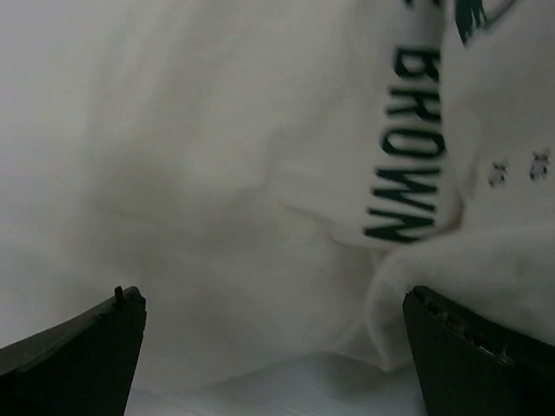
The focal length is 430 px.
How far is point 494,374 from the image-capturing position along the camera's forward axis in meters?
0.09

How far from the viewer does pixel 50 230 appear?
200 millimetres

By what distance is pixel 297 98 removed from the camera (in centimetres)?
20.1

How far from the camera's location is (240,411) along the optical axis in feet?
0.69

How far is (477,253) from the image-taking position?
0.389 ft

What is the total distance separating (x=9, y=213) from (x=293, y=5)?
0.16 m

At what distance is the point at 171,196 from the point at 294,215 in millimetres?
62

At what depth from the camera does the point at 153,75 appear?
214 millimetres

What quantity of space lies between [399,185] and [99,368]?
5.67 inches

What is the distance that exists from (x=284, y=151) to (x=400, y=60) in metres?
0.07

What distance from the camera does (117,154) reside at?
0.21 meters

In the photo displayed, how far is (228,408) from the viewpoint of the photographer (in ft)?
0.69

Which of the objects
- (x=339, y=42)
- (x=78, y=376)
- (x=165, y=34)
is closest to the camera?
(x=78, y=376)

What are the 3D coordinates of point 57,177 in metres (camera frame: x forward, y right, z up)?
(0.203, -0.105, 0.014)

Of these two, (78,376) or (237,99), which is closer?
(78,376)

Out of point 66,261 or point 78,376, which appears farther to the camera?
point 66,261

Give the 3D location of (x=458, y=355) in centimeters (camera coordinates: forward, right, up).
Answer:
(10.2, 4.5, -3.6)

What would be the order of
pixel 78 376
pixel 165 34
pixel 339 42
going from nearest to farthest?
pixel 78 376 → pixel 339 42 → pixel 165 34

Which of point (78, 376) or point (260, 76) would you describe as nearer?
point (78, 376)

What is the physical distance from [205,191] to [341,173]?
0.07m

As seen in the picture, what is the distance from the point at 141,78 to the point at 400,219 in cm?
14.3

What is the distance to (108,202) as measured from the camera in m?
0.21

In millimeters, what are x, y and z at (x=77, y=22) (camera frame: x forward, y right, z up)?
(212, -98, 91)
